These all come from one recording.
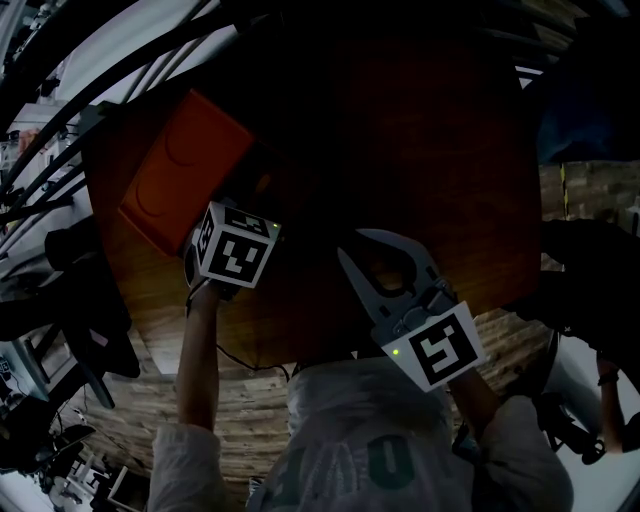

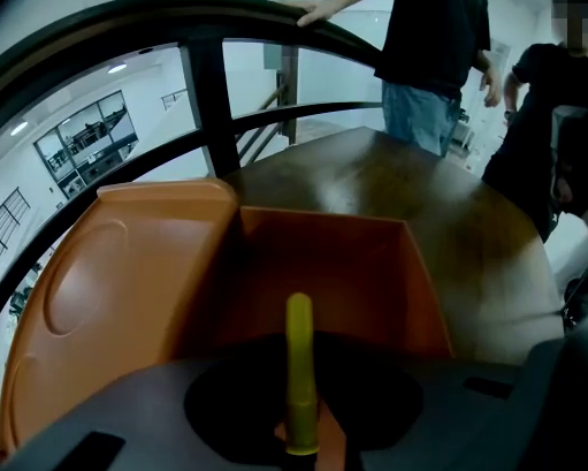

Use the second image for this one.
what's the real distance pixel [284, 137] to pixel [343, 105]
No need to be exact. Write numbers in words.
two thousand eighteen millimetres
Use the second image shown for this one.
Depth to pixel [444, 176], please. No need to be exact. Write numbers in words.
two hundred ninety-three millimetres
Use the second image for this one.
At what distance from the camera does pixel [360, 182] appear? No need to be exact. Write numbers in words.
two hundred forty-nine millimetres
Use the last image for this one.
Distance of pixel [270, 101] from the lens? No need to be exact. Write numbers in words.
one thousand nine hundred seventy-two millimetres
